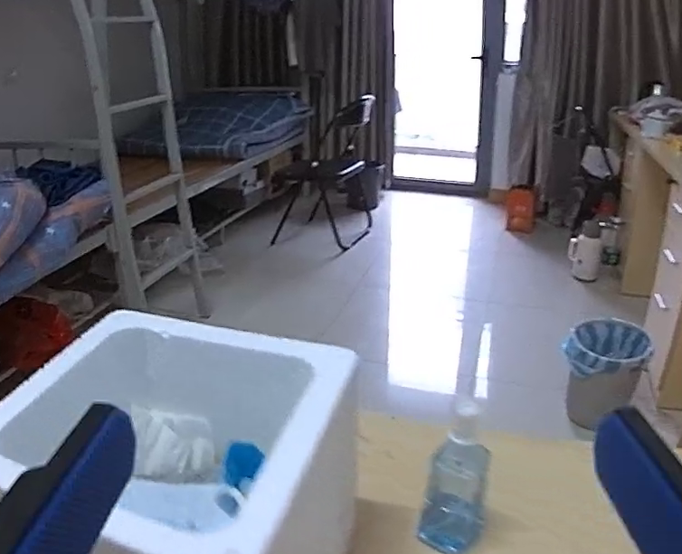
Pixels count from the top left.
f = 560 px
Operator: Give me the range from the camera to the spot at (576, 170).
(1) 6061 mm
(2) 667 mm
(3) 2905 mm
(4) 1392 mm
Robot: (3) 2905 mm
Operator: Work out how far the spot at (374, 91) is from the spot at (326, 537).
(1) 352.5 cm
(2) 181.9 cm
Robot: (1) 352.5 cm
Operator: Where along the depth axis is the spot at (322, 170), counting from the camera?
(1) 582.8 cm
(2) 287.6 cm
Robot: (2) 287.6 cm
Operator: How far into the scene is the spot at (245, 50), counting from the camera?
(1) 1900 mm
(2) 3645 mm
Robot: (2) 3645 mm
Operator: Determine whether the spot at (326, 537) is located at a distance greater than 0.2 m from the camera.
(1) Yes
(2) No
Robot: (1) Yes
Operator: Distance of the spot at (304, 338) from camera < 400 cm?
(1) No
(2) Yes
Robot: (2) Yes
